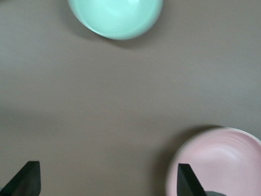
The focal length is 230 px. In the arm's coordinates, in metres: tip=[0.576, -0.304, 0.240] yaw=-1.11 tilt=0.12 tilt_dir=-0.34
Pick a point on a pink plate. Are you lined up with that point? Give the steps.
Pink plate: at (229, 166)
Where the gripper would land: (106, 123)
Error right in the picture ≈ 0.214 m
Error up in the picture ≈ -0.081 m
Picture right, in the arm's axes = (cos(yaw), sin(yaw)) = (cos(-1.11), sin(-1.11)) = (0.445, -0.896)
Picture up, in the arm's axes = (-sin(yaw), cos(yaw)) = (0.896, 0.445)
Move = error right × picture right + error up × picture up = 0.214 × (0.445, -0.896) + (-0.081) × (0.896, 0.445) = (0.023, -0.228) m
Goal = tip + move = (0.576, -0.304) + (0.023, -0.228) = (0.599, -0.532) m
Distance to move = √(0.023² + (-0.228)²) = 0.229 m
Lined up (within 0.02 m)? 0.229 ≥ 0.02, so no
